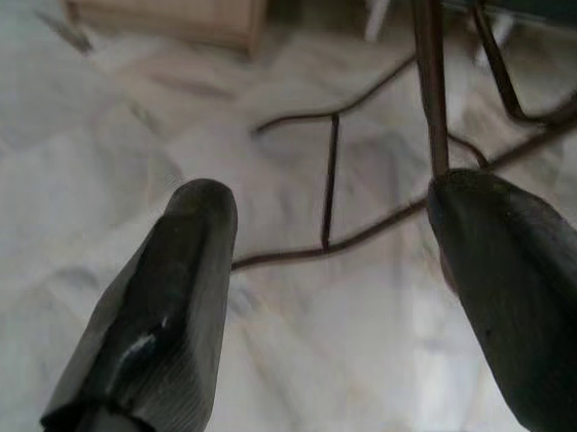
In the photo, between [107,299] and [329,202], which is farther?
[329,202]

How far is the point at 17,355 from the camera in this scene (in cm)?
68.4

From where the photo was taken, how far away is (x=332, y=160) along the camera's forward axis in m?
0.91

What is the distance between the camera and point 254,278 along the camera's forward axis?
0.83 m

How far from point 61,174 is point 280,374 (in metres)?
0.63

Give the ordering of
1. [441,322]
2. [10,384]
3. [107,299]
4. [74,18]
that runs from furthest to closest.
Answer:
1. [74,18]
2. [441,322]
3. [10,384]
4. [107,299]

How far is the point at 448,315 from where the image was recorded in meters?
0.85

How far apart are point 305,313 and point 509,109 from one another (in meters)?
0.49

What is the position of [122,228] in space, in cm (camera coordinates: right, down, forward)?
(-34.3, 2.7, 84.6)

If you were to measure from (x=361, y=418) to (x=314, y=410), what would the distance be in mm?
83

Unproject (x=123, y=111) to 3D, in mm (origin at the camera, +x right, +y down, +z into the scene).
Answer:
(-421, -266, 1037)

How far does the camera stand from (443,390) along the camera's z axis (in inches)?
30.14

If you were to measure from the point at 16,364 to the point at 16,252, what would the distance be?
0.23m

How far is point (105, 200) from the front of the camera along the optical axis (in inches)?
34.48

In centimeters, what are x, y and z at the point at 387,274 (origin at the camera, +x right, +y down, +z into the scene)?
(20.8, 12.3, 88.3)

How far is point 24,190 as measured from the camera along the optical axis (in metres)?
0.86

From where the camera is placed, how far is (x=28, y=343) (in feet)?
2.30

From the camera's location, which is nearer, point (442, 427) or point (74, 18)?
point (442, 427)

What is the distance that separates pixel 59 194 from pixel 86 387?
924 millimetres

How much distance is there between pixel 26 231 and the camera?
81.9 cm

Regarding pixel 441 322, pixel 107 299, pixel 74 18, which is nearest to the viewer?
pixel 107 299

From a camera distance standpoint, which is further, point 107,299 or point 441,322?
point 441,322

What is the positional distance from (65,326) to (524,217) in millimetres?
814
